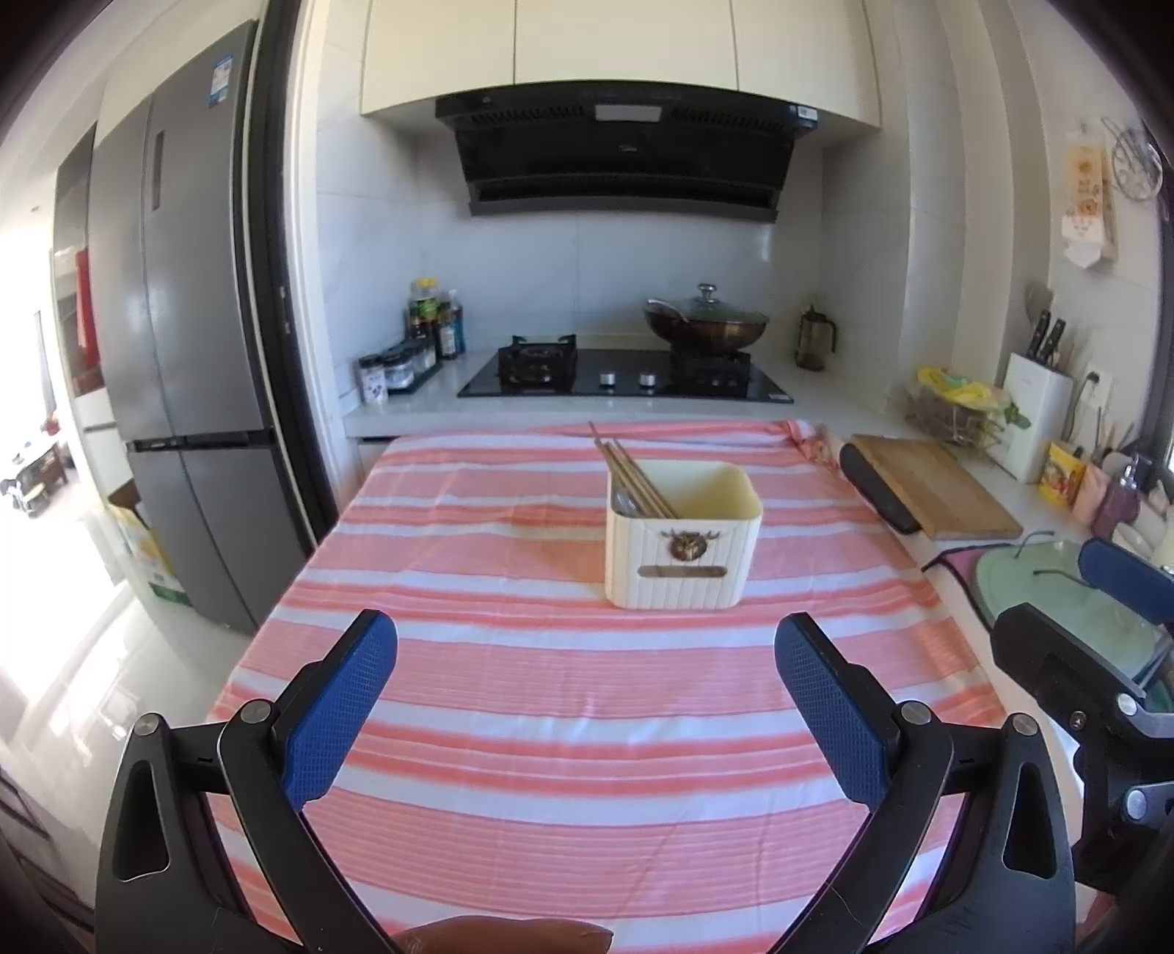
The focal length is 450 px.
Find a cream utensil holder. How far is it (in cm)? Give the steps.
Location: (690, 561)
Endpoints: (606, 533), (757, 537)
Size in pixels = sqrt((757 - 606)**2 + (537 - 533)**2) = 151 px
Physical size ~ 15.5 cm
Distance from the camera = focal length * physical size / size in pixels = 450 * 15.5 / 151 = 46.2 cm
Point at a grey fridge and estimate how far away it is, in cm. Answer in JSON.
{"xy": [226, 419], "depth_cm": 84.5}
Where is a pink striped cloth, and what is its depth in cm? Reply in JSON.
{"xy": [556, 753], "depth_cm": 34.2}
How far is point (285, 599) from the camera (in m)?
0.491
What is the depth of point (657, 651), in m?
0.443
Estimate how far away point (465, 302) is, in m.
1.320
